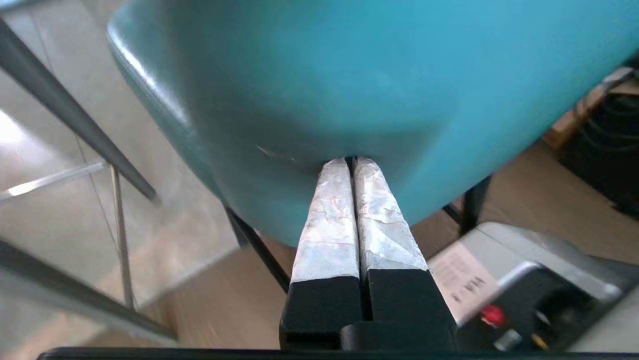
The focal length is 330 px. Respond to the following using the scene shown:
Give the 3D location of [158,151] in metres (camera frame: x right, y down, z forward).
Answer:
(-0.529, -0.103, 1.053)

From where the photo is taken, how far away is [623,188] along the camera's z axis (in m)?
0.80

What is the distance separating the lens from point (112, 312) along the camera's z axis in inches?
20.36

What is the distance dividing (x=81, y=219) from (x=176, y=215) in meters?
0.27

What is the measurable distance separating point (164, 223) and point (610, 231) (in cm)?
119.2

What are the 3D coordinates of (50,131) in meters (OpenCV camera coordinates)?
(-0.941, -0.182, 1.119)

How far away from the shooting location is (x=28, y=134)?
3.646ft

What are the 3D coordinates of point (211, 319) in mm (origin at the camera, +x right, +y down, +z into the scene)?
(-253, 317, 752)

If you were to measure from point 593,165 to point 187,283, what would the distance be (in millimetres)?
1086

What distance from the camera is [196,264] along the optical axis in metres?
0.83

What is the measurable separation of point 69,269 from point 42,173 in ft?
1.28

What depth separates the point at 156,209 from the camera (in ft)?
3.04

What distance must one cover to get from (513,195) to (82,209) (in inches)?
48.97

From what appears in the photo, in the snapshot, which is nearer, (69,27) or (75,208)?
(75,208)

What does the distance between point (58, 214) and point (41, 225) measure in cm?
4.7

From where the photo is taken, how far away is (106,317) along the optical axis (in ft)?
1.67

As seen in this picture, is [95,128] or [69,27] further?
[69,27]

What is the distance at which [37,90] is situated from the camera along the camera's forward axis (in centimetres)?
57.6

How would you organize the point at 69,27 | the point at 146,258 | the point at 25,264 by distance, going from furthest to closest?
the point at 69,27 → the point at 146,258 → the point at 25,264

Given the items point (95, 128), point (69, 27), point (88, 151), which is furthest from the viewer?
point (69, 27)

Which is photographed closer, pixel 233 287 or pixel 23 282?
pixel 23 282

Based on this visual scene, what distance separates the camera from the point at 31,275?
0.37 meters

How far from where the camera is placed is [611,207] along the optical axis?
0.87 meters
